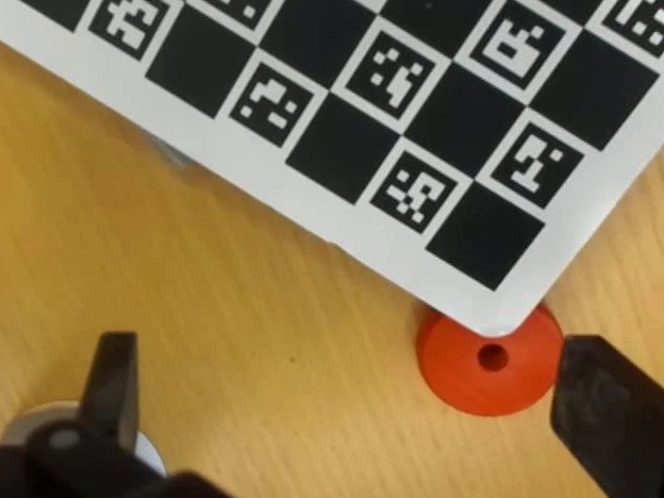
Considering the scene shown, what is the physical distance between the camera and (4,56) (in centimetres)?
20.4

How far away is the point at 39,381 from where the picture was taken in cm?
23.4

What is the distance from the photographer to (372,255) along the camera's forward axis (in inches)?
7.76

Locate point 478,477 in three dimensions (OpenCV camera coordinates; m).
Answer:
(0.042, 0.067, 0.240)

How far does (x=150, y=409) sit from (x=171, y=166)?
7.8 centimetres

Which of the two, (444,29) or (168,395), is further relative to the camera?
(168,395)

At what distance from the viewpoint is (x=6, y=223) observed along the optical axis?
0.718 feet

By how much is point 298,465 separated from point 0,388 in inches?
3.83

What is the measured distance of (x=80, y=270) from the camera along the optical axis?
0.731ft

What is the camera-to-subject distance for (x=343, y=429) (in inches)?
9.30

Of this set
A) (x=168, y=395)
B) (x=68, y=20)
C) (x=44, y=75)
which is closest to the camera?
(x=68, y=20)

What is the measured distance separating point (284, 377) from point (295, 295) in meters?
0.026

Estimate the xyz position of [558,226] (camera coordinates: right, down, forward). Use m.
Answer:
(0.052, -0.005, 0.196)

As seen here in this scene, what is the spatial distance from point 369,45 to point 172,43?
46 mm

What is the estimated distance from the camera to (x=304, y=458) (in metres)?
0.240

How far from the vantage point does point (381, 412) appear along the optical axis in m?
0.234

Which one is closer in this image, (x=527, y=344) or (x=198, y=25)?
(x=198, y=25)
